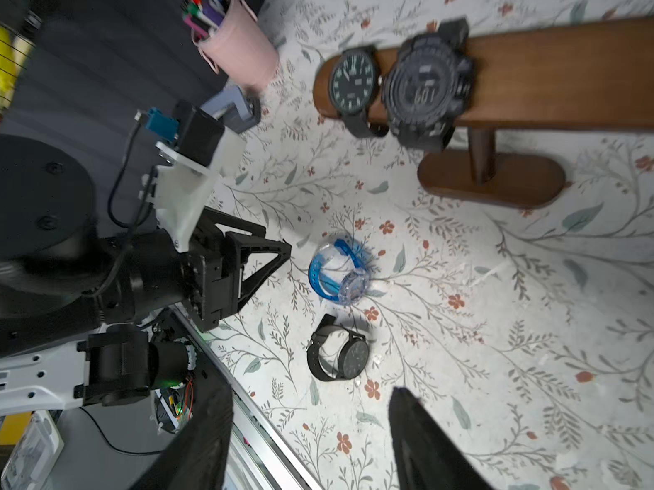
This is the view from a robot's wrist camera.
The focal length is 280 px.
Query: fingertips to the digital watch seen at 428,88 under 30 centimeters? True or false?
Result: true
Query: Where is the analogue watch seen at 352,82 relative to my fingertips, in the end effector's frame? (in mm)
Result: 27 millimeters right; 96 millimeters up; 175 millimeters forward
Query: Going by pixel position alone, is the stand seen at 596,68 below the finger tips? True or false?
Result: false
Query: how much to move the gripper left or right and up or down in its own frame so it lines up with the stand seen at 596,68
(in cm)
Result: 13.9 centimeters right; 9.9 centimeters up
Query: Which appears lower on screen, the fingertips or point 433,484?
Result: point 433,484
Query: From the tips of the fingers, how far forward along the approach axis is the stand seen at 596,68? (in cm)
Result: 9.8 centimeters
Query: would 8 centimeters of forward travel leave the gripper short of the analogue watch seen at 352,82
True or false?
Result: true
